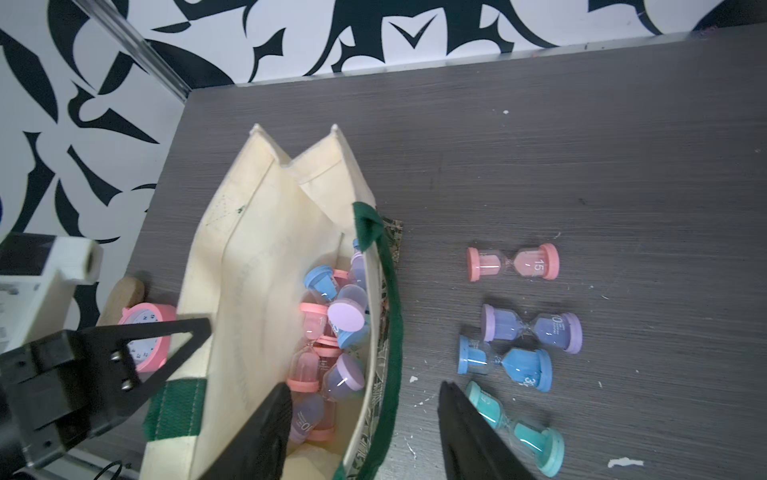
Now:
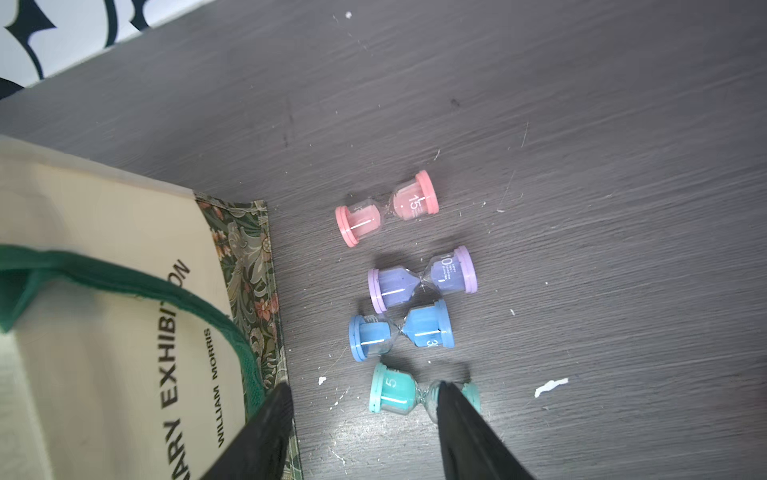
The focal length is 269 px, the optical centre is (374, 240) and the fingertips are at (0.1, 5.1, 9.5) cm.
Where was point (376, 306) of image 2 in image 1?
[487, 334]
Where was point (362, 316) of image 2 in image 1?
[467, 338]
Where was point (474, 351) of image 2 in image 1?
[557, 405]
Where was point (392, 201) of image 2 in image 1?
[514, 258]
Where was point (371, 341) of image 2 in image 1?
[476, 361]
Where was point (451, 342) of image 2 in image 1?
[548, 387]
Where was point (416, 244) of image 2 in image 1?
[523, 298]
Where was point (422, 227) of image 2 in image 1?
[531, 286]
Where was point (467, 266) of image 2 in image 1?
[577, 330]
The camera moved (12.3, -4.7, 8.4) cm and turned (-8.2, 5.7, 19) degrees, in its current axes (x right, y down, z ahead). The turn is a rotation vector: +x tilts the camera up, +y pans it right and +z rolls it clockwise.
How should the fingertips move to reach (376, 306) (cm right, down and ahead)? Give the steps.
Match in image 1: (487, 334)
Lens distortion: small
Without the rotation = (487, 334) rotated by (8.2, -5.7, -19) degrees = (471, 256)
Shift in x = 471 − 376 = 95 px
Pixels from centre = 471 − 374 = 97 px
Depth = (focal length × move right − pixels from centre × move ahead) ÷ shift = (269 × 12.3 − 97 × 8.4) ÷ 95 = (3308.7 − 814.8) ÷ 95 = 2493.9 ÷ 95 = 26.3 cm
Right of the camera ≈ 0.1 cm
Down from the camera ≈ 5.9 cm
Offset = (right, down, depth) − fingertips = (0.1, 5.9, 26.3) − (0.1, 5.1, 9.5) = (0.0, 0.8, 16.8) cm
Would closing now pinch that exact spot? no
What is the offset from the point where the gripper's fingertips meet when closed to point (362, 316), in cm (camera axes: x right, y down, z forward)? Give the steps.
Match in image 1: (467, 338)
Lens distortion: small
Without the rotation = (467, 338) rotated by (8.2, -5.7, -19) degrees = (455, 266)
Shift in x = 455 − 362 = 93 px
Pixels from centre = 455 − 374 = 81 px
Depth = (focal length × move right − pixels from centre × move ahead) ÷ shift = (269 × 12.3 − 81 × 8.4) ÷ 93 = (3308.7 − 680.4) ÷ 93 = 2628.3 ÷ 93 = 28.3 cm
Right of the camera ≈ -1.3 cm
Down from the camera ≈ 7.4 cm
Offset = (right, down, depth) − fingertips = (-1.3, 7.4, 28.3) − (0.1, 5.1, 9.5) = (-1.4, 2.3, 18.8) cm
Would closing now pinch that exact spot? no
